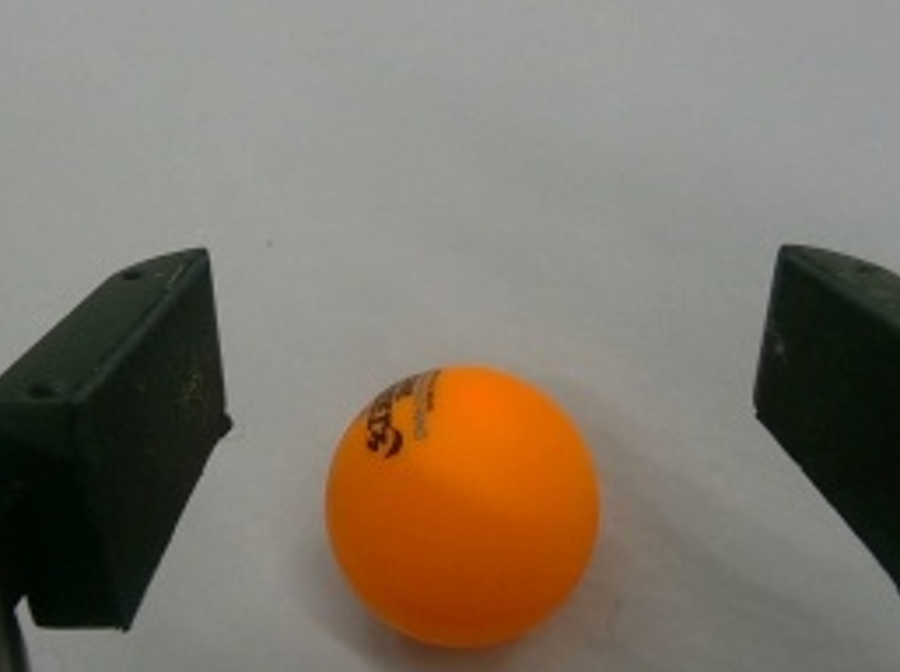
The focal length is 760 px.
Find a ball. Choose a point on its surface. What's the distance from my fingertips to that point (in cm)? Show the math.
Where the fingertips would meet: at (496, 369), depth: about 11.2 cm
Ball: at (460, 491), depth: about 10.1 cm
Forward = object depth - fingertip depth = 10.1 - 11.2 = -1.1 cm
Right of the fingertips: about -0.6 cm
Down from the fingertips: about 1.5 cm
Distance = sqrt(forward^2 + right^2 + down^2) = sqrt((-1.1)^2 + (-0.6)^2 + 1.5^2) = 2.0 cm
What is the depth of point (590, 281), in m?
0.16
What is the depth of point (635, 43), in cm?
19.3
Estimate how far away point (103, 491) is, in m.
0.07
